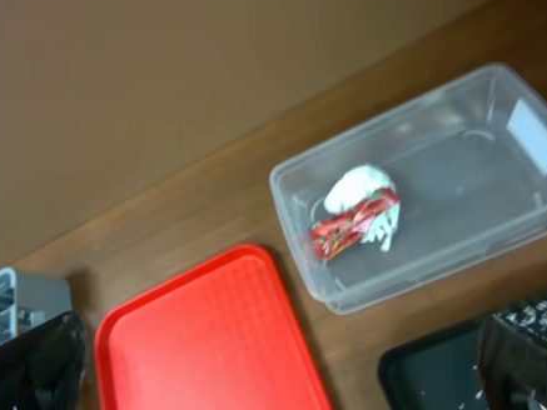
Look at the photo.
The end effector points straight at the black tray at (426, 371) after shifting 16cm to the right and 31cm down.
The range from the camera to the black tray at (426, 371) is 46cm.
